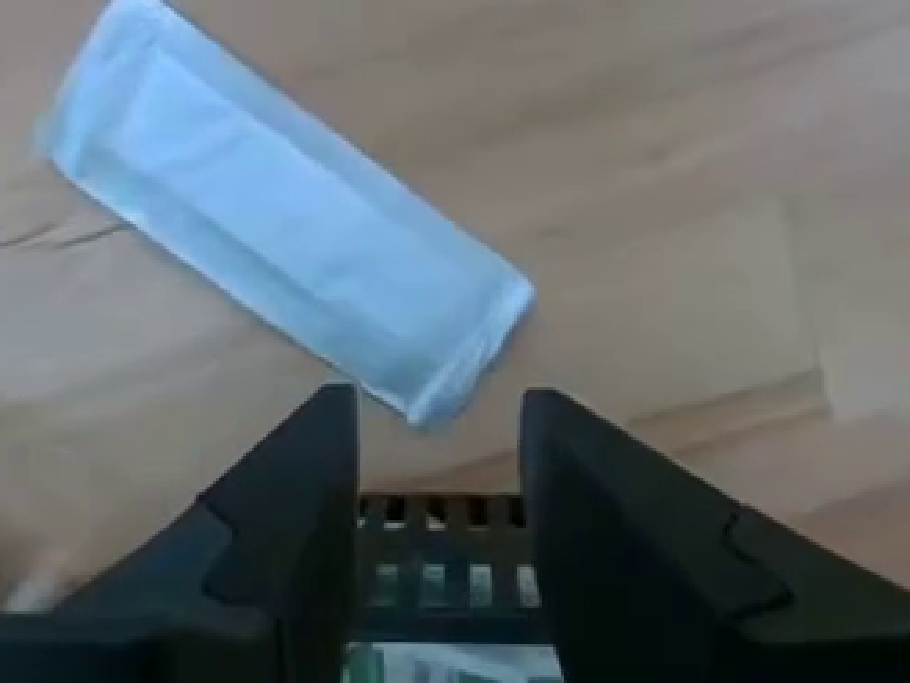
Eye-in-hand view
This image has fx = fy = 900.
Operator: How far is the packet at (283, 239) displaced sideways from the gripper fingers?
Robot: left by 0.026m
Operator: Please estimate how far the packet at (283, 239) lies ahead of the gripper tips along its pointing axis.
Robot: ~0.059m
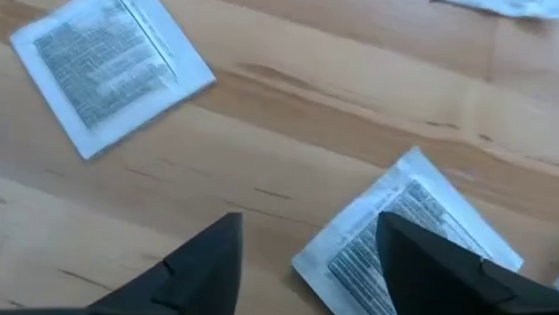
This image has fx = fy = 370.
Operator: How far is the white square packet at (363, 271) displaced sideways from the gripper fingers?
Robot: right by 0.015m
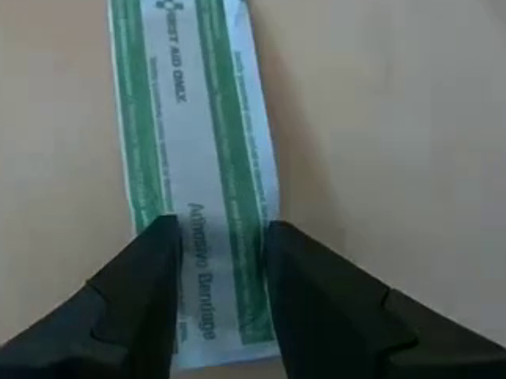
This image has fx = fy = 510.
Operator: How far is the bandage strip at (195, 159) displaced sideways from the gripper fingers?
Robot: left by 0.007m
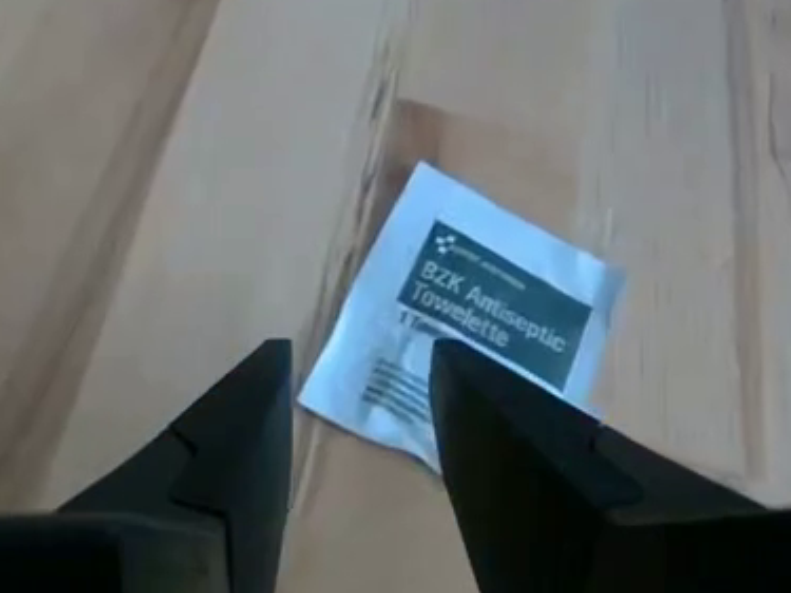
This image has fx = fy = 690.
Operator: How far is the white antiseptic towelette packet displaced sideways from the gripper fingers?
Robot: right by 0.023m
